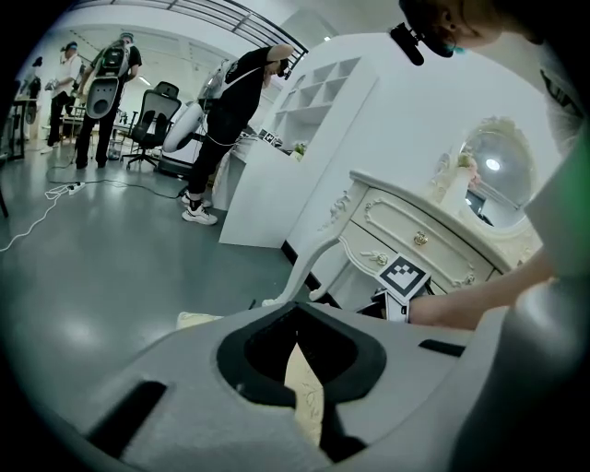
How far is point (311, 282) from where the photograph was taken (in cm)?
101.4

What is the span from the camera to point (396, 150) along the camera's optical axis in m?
0.669

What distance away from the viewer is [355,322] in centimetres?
7.0

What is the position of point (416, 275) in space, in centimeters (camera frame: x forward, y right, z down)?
(15.6, 17.3, 5.9)

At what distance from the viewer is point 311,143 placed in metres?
0.873

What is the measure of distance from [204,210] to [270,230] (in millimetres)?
583

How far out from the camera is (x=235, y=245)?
1025mm

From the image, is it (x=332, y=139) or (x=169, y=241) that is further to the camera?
(x=332, y=139)

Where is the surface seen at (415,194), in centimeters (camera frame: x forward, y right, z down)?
(26.7, 29.2, -9.3)

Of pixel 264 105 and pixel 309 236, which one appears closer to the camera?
pixel 309 236

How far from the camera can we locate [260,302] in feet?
2.299

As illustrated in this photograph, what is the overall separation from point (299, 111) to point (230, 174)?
3.002 ft

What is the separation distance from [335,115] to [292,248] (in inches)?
44.54

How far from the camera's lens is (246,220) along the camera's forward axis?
3.205 feet

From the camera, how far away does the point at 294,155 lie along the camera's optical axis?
1.013 meters

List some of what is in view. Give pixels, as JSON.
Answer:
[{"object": "seat fabric", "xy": [303, 392]}]

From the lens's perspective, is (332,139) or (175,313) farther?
(332,139)

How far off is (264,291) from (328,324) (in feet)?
2.631
